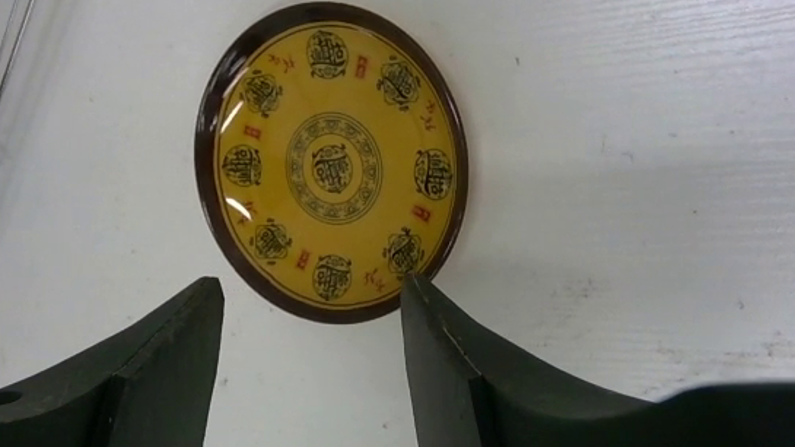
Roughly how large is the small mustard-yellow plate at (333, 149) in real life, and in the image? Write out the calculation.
Real size ≈ 14.9 cm
Edge pixels: (331, 3), (331, 322)
Apparent size = 322 - 3 = 319 px
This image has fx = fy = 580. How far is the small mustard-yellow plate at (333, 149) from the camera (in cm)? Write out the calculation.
Distance from the camera = focal length * real size / apparent size = 580 * 14.9 / 319 = 27.1 cm
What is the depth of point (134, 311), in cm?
39.2
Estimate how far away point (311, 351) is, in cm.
31.8
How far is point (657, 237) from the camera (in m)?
0.221
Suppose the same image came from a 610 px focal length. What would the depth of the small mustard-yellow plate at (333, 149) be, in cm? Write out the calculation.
Distance from the camera = focal length * real size / apparent size = 610 * 14.9 / 319 = 28.5 cm
